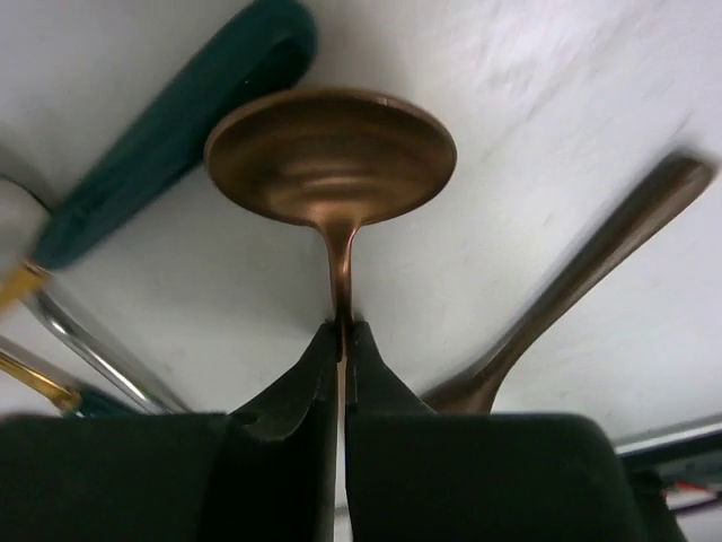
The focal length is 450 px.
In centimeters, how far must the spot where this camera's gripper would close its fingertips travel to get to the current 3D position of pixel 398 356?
2.7

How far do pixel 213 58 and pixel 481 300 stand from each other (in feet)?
0.345

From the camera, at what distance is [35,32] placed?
0.256 ft

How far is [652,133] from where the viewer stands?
108 mm

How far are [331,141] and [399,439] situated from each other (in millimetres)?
73

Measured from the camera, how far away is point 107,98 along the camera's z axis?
0.087m

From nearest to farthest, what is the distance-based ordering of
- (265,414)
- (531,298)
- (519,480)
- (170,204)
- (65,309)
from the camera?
(519,480)
(265,414)
(170,204)
(65,309)
(531,298)

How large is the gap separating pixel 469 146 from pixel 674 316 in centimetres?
12.1

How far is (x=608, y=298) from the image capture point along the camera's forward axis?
0.154m

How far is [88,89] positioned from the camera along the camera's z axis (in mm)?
86

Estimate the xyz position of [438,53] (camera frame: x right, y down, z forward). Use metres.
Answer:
(0.015, -0.044, 0.089)

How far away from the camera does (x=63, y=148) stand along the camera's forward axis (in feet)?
0.307

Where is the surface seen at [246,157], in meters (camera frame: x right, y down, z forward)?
(-0.024, -0.024, 0.093)

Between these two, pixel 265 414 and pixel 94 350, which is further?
pixel 94 350

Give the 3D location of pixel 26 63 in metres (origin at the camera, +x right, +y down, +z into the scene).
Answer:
(-0.062, -0.039, 0.081)

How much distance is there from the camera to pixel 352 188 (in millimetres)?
103

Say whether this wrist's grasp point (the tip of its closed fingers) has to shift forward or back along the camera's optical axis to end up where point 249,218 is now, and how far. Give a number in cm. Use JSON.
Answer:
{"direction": "back", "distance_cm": 3.7}

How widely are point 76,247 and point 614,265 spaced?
0.484ft

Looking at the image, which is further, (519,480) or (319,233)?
(319,233)

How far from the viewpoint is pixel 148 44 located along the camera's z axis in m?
0.081

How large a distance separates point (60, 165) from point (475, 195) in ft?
0.319

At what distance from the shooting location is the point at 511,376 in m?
0.186

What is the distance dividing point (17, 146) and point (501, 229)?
4.61 inches

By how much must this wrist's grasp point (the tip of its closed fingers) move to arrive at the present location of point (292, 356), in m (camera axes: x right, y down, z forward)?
(-0.020, 0.010, 0.009)

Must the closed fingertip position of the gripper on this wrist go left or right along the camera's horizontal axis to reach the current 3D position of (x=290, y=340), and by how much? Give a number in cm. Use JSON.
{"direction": "left", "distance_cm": 1.9}

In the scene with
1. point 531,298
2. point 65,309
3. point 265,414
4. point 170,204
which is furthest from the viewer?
point 531,298

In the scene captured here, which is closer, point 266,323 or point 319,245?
point 319,245
